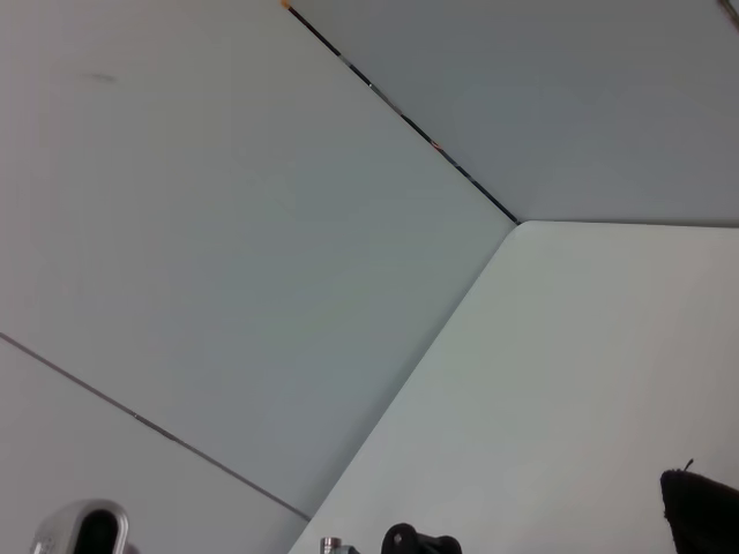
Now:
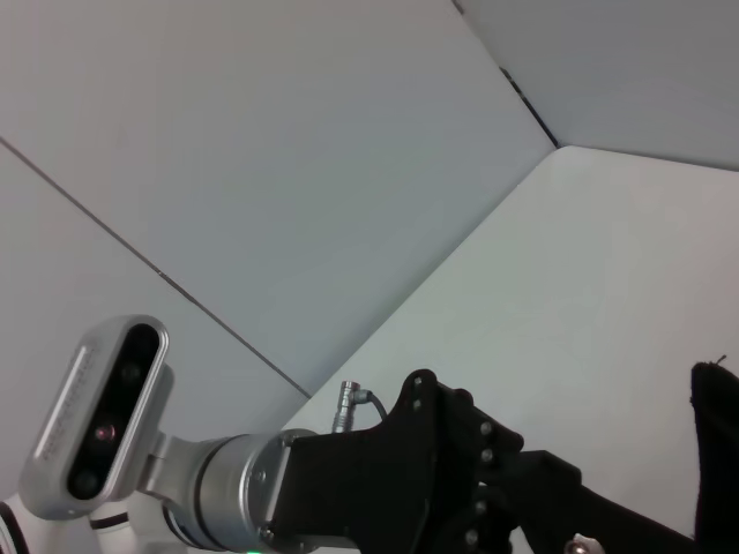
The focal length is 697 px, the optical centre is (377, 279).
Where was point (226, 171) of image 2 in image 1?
[190, 301]
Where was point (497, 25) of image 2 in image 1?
[435, 121]
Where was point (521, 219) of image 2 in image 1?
[493, 301]
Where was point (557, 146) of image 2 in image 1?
[516, 222]
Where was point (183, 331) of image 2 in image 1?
[166, 473]
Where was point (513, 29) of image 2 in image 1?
[450, 122]
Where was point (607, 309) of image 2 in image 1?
[592, 384]
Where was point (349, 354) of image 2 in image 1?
[344, 467]
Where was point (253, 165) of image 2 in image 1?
[217, 291]
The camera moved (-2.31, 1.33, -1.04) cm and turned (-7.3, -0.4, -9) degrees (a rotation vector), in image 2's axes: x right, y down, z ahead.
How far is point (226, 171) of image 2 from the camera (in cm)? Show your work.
In image 1: (190, 301)
Lens distortion: small
Without the rotation = (190, 301) rotated by (7.3, 0.4, 9) degrees = (200, 183)
Parallax in x = 200 - 226 = -26 px
Pixels from centre = 200 - 377 = -177 px
Depth = (focal length · move right - pixels from centre · move ahead) / parallax = (697 · (-2.31) - (-177) · (-1.04)) / (-26) = (-1610.07 - 184.08) / (-26) = -1794.15 / (-26) = 69.0 cm
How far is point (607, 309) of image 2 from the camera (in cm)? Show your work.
In image 1: (592, 384)
Lens distortion: small
Without the rotation = (592, 384) rotated by (7.3, 0.4, 9) degrees = (582, 327)
Parallax in x = 582 - 607 = -25 px
Pixels from centre = 582 - 377 = 205 px
Depth = (focal length · move right - pixels from centre · move ahead) / parallax = (697 · (-2.31) - 205 · (-1.04)) / (-25) = (-1610.07 - (-213.2)) / (-25) = -1396.87 / (-25) = 55.9 cm
